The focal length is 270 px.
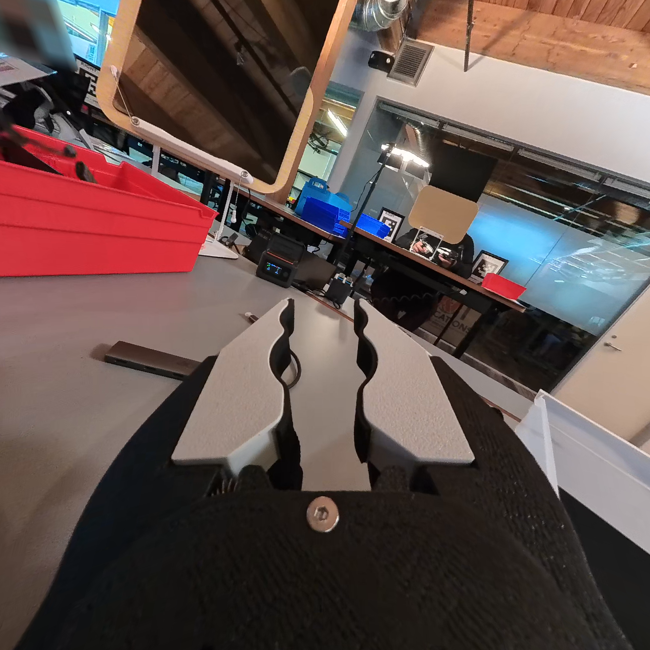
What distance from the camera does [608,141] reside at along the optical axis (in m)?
2.773

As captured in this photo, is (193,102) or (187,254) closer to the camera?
(187,254)

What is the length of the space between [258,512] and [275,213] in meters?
2.323

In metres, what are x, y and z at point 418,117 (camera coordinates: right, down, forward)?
(1.208, -2.676, 3.519)

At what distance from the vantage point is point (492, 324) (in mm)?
3534

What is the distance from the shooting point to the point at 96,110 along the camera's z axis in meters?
2.227

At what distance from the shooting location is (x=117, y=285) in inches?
12.35

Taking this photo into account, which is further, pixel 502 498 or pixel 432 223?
pixel 432 223

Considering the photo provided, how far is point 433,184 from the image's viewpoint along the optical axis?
60.96 inches

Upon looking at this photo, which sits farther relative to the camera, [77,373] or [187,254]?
[187,254]

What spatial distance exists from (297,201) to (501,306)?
1.775 metres

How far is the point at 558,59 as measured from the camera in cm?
276.3

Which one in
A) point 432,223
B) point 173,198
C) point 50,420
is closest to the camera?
point 50,420

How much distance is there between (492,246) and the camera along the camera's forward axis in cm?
342.1

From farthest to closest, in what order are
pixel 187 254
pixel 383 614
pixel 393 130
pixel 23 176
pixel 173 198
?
pixel 393 130
pixel 173 198
pixel 187 254
pixel 23 176
pixel 383 614

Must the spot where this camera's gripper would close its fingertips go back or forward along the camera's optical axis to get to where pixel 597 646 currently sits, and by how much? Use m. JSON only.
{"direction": "back", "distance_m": 0.114}

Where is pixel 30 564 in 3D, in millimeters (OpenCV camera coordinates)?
(-120, 97, 111)

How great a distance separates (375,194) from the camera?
3.810m

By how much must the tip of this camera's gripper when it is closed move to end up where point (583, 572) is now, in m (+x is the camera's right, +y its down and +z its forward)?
(0.044, 0.056, -0.107)

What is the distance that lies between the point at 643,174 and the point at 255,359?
14.446ft

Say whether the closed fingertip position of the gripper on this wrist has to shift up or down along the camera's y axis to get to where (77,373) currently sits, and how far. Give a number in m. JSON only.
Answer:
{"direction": "down", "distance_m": 0.048}

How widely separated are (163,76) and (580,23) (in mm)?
4295

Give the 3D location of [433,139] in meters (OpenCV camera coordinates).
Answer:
(1.407, -2.416, 3.549)

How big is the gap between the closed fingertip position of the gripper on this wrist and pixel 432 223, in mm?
1696

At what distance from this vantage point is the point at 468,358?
3.598 meters

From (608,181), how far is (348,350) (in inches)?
163.87

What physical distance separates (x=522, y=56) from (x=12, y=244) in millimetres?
4485
